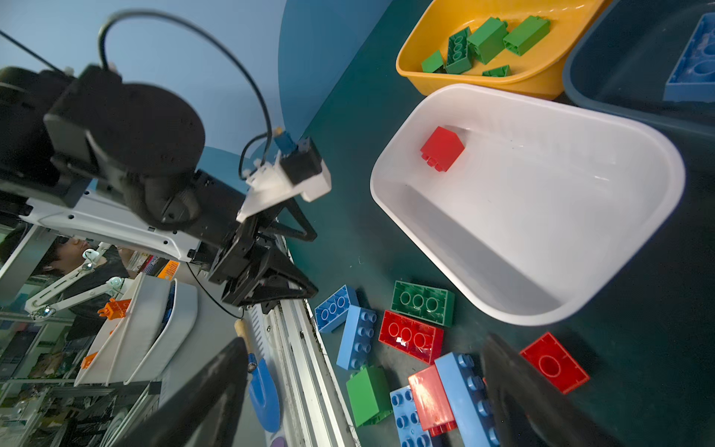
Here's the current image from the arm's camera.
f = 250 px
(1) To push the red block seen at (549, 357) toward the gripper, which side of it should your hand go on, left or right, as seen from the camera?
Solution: right
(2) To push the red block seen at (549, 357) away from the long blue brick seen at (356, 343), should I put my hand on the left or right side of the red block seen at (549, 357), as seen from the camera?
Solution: left
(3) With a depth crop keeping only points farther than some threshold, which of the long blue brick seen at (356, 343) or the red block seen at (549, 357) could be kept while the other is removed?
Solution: the long blue brick
